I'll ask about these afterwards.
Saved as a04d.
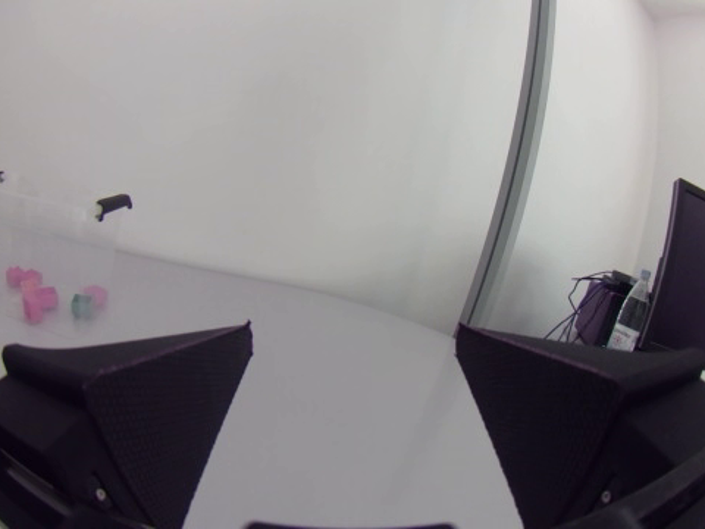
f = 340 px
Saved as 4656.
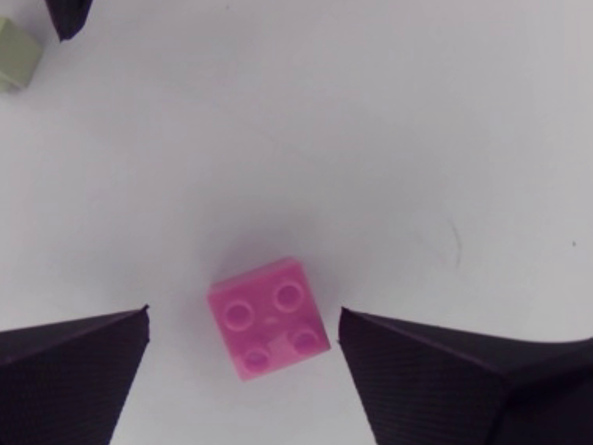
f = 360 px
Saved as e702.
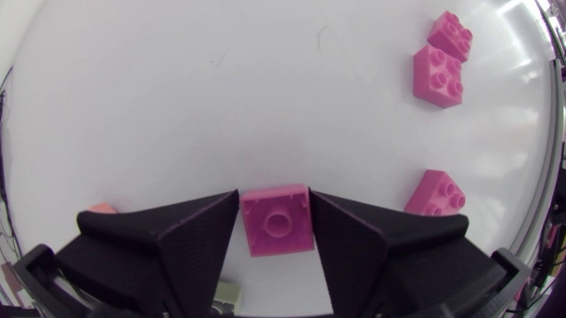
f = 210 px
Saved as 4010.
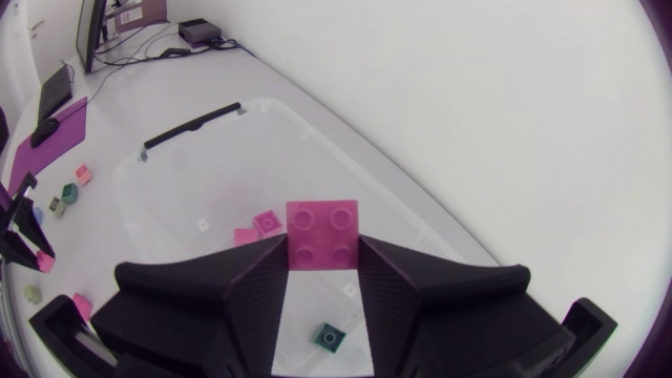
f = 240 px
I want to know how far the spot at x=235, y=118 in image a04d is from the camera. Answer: Approx. 681 millimeters.
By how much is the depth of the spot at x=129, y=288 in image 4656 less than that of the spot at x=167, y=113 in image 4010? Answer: 324 millimeters.
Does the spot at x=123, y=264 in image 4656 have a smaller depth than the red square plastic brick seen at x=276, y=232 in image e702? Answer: No.
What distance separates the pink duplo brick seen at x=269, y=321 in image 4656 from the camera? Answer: Approx. 108 millimeters.
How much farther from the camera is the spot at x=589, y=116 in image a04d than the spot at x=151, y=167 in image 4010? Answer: 819 millimeters.
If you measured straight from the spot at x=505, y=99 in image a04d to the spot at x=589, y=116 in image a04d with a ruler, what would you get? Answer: Approx. 517 millimeters.
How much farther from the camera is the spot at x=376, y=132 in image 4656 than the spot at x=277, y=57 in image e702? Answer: 21 millimeters.
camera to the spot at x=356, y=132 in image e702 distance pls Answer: Approx. 114 millimeters.
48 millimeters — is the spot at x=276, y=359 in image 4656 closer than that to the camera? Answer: No.
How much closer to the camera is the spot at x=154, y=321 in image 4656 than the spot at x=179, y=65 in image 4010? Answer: 462 millimeters.
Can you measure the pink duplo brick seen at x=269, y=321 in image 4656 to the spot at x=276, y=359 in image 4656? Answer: Approx. 13 millimeters.
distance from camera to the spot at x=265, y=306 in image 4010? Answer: Approx. 65 millimeters.
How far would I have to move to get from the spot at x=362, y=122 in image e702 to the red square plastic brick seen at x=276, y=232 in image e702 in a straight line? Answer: Approx. 76 millimeters.
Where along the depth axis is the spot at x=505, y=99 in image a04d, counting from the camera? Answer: Approx. 854 millimeters.
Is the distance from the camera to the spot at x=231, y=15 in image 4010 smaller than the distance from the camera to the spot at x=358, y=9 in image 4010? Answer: No.
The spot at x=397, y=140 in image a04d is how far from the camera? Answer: Approx. 802 millimeters.
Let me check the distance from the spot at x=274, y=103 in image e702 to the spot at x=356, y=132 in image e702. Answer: Approx. 50 millimeters.
